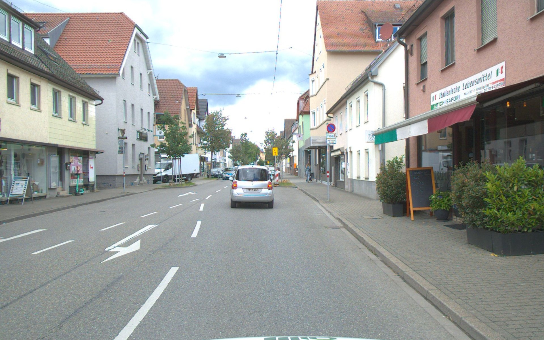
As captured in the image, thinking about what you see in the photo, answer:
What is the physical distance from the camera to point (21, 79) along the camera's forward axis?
20.3 meters

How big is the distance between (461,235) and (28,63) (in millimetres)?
18895

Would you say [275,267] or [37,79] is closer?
[275,267]

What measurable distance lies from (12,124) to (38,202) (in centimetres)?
346

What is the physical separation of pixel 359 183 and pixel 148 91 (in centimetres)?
2618

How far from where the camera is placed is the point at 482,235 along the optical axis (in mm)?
7979

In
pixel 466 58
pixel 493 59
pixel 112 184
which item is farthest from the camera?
pixel 112 184

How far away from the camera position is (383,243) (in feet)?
28.9

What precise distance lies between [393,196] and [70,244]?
8.65 meters

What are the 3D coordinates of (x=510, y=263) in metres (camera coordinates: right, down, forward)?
(3.40, 1.33, 6.64)

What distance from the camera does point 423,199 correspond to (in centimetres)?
1240

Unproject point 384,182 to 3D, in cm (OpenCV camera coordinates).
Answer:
(324, 44, 1374)

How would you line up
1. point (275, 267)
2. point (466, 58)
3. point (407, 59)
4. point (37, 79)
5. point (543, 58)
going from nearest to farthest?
point (275, 267), point (543, 58), point (466, 58), point (407, 59), point (37, 79)

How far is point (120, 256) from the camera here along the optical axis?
781 centimetres

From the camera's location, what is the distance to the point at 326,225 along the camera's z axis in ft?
41.5

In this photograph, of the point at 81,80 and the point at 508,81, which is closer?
the point at 508,81

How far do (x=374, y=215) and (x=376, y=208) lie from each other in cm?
224

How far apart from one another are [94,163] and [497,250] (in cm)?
2656

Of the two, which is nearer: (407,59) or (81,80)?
(407,59)

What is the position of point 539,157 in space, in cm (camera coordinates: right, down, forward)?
(505, -18, 877)

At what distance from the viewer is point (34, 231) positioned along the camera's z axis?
11.7m

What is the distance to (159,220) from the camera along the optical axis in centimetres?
1305

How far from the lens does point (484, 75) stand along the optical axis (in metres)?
10.0
